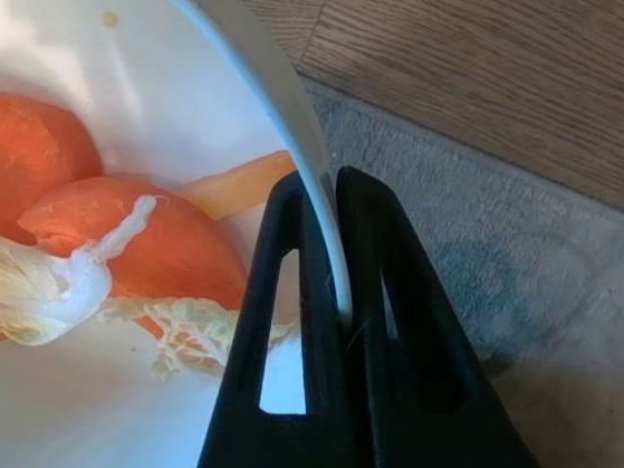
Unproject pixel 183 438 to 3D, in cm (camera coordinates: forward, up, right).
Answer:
(14.5, -4.1, -2.6)

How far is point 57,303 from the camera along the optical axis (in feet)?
0.42

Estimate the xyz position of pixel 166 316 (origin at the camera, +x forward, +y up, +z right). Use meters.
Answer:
(0.130, -0.015, -0.026)

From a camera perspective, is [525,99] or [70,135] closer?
[70,135]

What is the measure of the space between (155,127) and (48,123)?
0.02 meters

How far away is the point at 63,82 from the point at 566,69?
584 mm

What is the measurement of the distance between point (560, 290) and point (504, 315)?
0.06 meters

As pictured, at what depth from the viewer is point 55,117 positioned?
126 millimetres

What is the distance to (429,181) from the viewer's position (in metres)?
0.69

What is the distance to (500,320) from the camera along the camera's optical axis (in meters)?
0.76

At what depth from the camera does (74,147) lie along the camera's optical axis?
0.13 m

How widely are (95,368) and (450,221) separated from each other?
1.908ft

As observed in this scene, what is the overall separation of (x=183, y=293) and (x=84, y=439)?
44mm

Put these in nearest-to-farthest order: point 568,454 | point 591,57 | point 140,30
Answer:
point 140,30 < point 591,57 < point 568,454

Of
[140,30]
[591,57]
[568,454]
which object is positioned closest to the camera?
[140,30]

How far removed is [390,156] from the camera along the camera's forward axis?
67.7 centimetres

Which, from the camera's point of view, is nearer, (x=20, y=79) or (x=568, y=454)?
(x=20, y=79)

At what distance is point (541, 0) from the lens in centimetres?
60.8

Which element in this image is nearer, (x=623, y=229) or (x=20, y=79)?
(x=20, y=79)

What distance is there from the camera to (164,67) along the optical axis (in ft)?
0.41

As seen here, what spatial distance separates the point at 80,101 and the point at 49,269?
3.1 centimetres

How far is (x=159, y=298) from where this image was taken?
126 millimetres

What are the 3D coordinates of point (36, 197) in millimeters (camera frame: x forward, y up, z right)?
(126, 7, -49)
